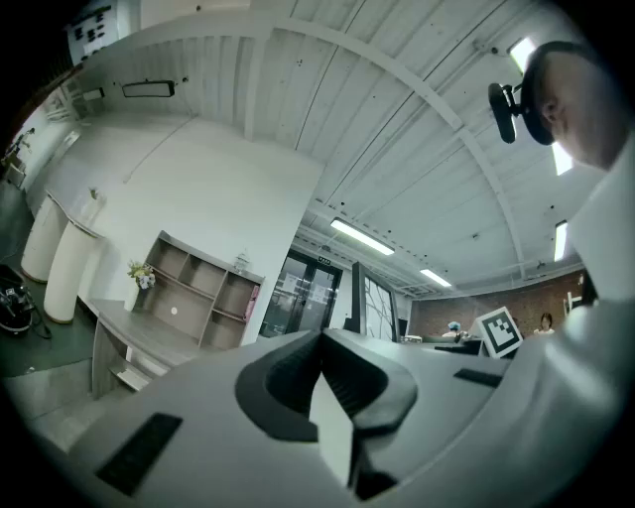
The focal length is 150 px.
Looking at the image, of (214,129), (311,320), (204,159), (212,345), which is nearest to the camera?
(212,345)

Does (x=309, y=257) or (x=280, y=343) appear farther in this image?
(x=309, y=257)

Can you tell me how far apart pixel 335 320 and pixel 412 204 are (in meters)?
3.155

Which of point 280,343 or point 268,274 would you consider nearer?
point 280,343

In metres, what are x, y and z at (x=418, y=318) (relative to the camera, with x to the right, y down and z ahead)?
(3.229, 2.095, 4.070)

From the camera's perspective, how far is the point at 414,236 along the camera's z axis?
7.841 ft

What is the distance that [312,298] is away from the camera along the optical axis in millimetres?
3652

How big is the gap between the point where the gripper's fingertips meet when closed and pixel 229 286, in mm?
1103

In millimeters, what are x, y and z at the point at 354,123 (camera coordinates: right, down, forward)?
(362, -1282, 1171)

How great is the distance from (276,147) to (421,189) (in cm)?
183.1

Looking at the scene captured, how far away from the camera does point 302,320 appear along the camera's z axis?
3.420m

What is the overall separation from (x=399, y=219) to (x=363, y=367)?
2535 millimetres

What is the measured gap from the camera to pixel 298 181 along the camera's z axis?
1469 mm

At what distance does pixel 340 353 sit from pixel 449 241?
10.245 ft

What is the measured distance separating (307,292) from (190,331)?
2.960 metres

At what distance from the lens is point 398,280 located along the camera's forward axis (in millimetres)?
3936

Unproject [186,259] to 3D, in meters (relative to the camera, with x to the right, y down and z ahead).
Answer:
(-0.872, 0.036, 0.804)

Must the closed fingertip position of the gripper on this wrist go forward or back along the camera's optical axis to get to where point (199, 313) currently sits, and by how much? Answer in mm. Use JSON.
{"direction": "forward", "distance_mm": 738}

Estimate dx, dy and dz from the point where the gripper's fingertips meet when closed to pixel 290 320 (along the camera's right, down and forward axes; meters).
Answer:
(-0.658, 1.529, 3.217)

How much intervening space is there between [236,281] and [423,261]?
11.798 ft

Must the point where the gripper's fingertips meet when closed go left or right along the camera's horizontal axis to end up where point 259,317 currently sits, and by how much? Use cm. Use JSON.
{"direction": "left", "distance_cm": 43.0}

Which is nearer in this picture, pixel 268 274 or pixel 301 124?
pixel 268 274

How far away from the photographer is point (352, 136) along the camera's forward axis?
130.1 centimetres

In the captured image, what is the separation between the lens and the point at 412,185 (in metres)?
1.572

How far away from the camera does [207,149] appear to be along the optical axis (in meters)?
1.183

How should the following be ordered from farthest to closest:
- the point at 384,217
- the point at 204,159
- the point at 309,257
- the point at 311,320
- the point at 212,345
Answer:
the point at 309,257 → the point at 311,320 → the point at 384,217 → the point at 204,159 → the point at 212,345

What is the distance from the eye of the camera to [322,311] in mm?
3662
